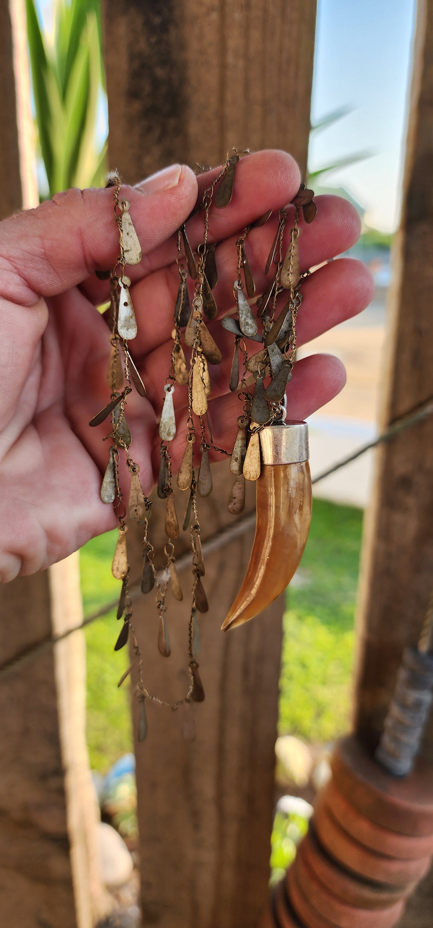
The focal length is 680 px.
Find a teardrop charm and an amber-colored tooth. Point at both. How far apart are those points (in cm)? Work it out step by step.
Teardrop charm: pixel (129, 237), depth ≈ 16.1 cm
Amber-colored tooth: pixel (274, 539), depth ≈ 17.2 cm
Offset in the image plane ≈ 8.1 cm
Depth offset = 17.2 - 16.1 = 1.1 cm
Distance = sqrt(offset in the image plane^2 + depth offset^2) = sqrt(8.1^2 + 1.1^2) = 8.2 cm
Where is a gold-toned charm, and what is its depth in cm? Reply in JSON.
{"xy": [126, 312], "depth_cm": 16.7}
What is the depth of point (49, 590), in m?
0.232
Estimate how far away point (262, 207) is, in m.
0.162
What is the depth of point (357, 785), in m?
0.232
